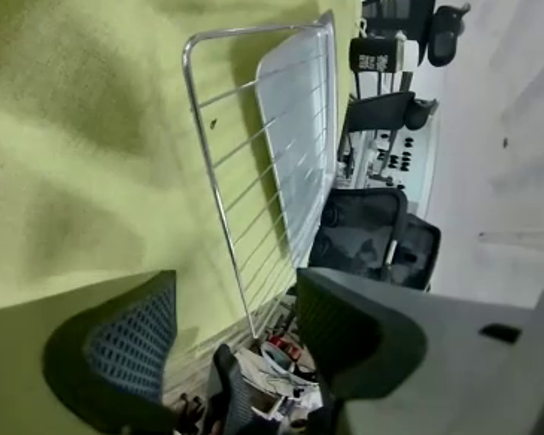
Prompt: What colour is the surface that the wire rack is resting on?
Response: The surface is yellow-green.

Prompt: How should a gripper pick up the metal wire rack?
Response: Close the fingers firmly around its outer metal rim and lift it slowly, keeping it level.

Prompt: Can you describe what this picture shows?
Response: A tilted wrist-camera view shows a metal wire rack and a pale, flat panel on a plain covered table, with dark gripper fingers at the edge and black office chairs and clutter in the background.

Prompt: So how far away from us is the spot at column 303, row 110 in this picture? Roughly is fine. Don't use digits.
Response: Two hundred forty-nine millimetres

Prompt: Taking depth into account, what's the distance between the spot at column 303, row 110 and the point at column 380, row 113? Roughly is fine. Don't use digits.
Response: One thousand three hundred forty-two millimetres

